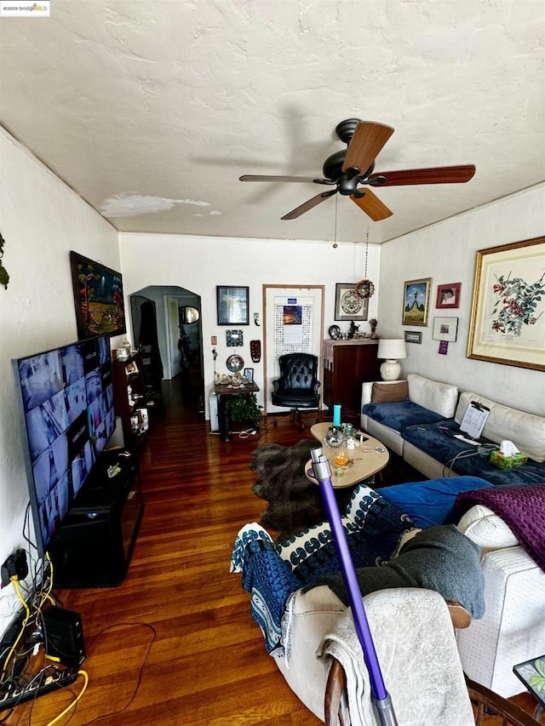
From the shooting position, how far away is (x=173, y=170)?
2.24m

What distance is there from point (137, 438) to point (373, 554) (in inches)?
111

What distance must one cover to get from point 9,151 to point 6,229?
49cm

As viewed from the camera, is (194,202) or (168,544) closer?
(168,544)

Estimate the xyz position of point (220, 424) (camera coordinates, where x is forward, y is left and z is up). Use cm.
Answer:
(395, 68, -80)

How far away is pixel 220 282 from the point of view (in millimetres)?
4309

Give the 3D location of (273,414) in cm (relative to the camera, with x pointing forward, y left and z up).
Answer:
(477, -2, -80)

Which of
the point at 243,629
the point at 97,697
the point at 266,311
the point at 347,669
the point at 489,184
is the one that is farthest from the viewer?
the point at 266,311

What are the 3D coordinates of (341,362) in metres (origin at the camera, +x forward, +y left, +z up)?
(4.39, -1.01, 0.01)

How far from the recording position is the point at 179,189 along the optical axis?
2.58 metres

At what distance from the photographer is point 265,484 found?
2814 mm

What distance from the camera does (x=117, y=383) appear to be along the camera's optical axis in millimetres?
3148

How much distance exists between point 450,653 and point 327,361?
3.92 metres

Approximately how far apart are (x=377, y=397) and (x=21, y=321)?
11.5 feet

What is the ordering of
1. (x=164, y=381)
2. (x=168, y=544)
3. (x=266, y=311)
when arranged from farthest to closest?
(x=164, y=381) > (x=266, y=311) > (x=168, y=544)

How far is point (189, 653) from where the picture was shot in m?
1.45

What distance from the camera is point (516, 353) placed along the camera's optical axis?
9.07 feet

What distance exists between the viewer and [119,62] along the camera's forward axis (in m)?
1.28

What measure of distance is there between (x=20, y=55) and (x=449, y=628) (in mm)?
2504

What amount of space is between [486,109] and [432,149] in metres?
0.41

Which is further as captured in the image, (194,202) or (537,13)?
(194,202)

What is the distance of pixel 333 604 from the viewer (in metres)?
0.92

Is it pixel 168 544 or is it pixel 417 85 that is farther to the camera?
pixel 168 544
